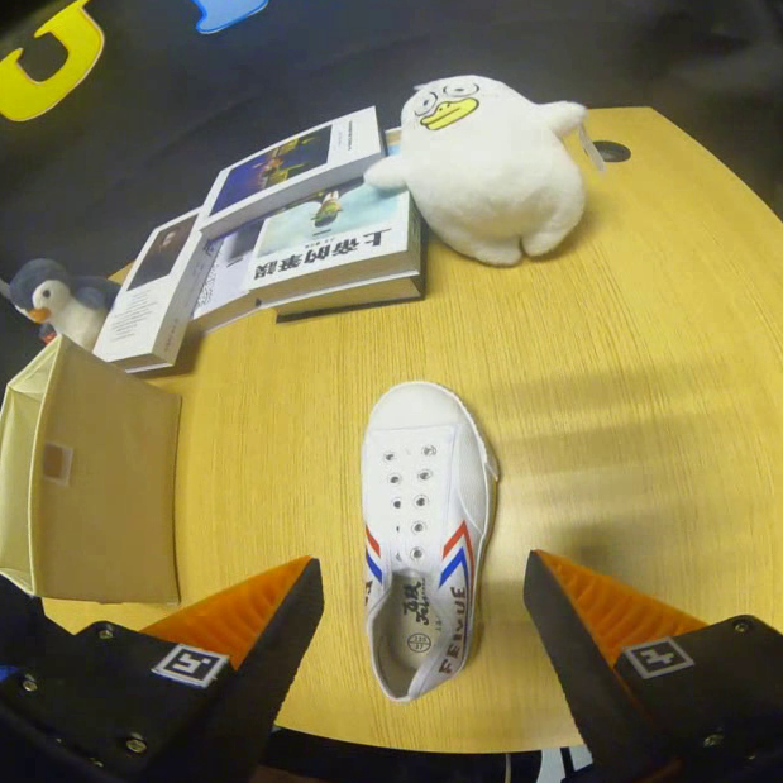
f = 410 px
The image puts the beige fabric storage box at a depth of 274 mm.
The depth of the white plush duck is 263 mm.
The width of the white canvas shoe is 75 mm.
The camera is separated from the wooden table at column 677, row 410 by 263 mm.
